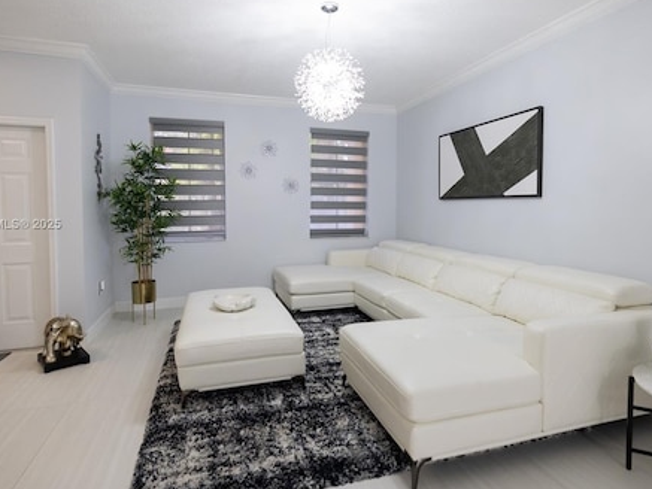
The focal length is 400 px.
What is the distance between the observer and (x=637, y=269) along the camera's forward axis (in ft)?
8.17

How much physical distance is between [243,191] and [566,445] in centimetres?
425

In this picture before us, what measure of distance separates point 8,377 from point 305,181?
3.58 m

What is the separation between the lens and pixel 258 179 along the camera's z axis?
17.1ft

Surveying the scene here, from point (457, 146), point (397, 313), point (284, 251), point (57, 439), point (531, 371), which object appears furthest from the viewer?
point (284, 251)

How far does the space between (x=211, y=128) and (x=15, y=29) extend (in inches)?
84.1

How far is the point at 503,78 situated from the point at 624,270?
2006mm

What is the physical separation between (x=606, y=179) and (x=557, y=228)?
1.81 ft

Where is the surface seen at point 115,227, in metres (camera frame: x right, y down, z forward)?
(-2.37, -0.21, 4.64)

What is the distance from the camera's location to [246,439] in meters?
2.24

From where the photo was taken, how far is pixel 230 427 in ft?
7.79

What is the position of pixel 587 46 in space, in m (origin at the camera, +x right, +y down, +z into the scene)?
(1.91, -1.45, 2.72)

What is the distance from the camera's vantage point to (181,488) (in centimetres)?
188

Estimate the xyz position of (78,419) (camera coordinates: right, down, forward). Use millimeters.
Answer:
(-1473, 1042, 2520)

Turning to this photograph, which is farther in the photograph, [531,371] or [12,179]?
[12,179]

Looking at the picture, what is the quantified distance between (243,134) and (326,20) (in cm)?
243

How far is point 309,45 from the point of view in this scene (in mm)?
3424

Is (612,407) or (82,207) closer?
(612,407)

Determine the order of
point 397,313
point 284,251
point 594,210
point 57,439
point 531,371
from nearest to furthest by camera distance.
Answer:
point 531,371
point 57,439
point 594,210
point 397,313
point 284,251

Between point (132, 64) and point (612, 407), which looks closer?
point (612, 407)

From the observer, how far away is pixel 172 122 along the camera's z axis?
4936mm

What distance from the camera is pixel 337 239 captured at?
5654mm

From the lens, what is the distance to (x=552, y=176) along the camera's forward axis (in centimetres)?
310
